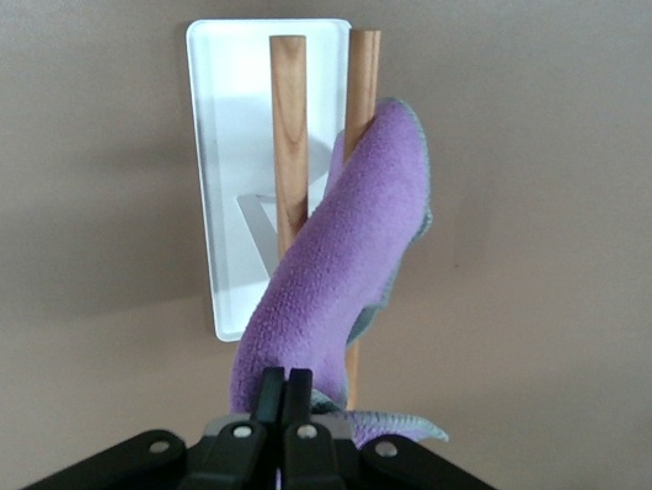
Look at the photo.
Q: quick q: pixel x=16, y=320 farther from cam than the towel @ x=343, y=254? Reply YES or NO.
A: YES.
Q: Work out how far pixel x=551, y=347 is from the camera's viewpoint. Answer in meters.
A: Around 0.525 m.
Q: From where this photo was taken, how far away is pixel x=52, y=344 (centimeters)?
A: Around 35.4 cm.
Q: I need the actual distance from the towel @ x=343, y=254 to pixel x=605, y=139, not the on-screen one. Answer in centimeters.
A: Around 34.4 cm.
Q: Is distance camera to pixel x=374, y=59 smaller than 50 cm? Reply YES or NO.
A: YES.
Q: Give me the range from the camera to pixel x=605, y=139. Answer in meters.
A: Around 0.415 m.
